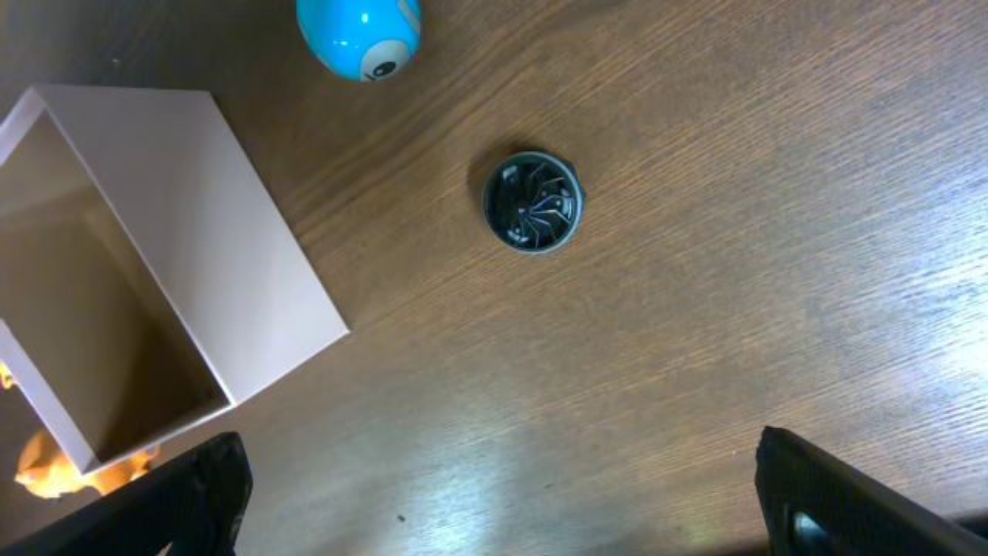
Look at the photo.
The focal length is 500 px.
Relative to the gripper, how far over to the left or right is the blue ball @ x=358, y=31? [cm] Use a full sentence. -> Centering the tool tip on the blue ball @ x=358, y=31 calls for a sideways translation of 6.2 centimeters to the left.
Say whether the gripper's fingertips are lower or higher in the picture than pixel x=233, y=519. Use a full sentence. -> The gripper's fingertips are higher in the picture.
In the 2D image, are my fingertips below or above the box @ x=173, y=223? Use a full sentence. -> In the 2D image, the fingertips are below the box @ x=173, y=223.
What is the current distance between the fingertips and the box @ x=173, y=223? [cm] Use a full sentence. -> Right now, the box @ x=173, y=223 is 25.5 centimeters from the gripper tips.
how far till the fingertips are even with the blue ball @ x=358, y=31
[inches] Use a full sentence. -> Depth-wise, along the approach, the blue ball @ x=358, y=31 lies in front of the fingers by 7.3 inches.
